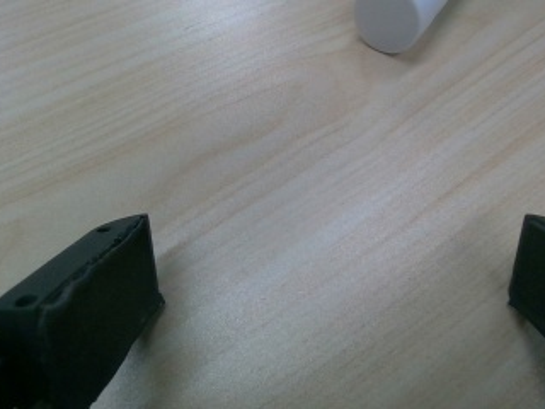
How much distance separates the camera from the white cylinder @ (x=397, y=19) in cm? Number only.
12.1
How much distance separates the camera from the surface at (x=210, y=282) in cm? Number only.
10.4
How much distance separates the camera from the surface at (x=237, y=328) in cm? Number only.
9.8
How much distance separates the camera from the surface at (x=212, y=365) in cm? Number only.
9.4
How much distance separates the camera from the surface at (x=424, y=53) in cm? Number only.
13.8
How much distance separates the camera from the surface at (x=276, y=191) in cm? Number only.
11.5
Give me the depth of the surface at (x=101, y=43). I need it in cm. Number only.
14.9
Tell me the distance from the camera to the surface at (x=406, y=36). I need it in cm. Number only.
12.5
